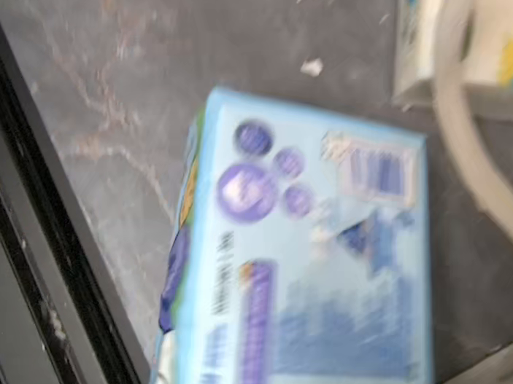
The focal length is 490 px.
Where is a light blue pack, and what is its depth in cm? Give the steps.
Position in the image: (296, 293)
Edge pixels: (162, 296), (430, 341)
Size in pixels = sqrt((430 - 162)**2 + (341 - 296)**2) = 272 px
Physical size ~ 10.6 cm
Depth = focal length * physical size / size in pixels = 490 * 10.6 / 272 = 19.1 cm
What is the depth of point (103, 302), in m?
0.238
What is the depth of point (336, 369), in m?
0.182
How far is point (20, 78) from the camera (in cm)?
24.8
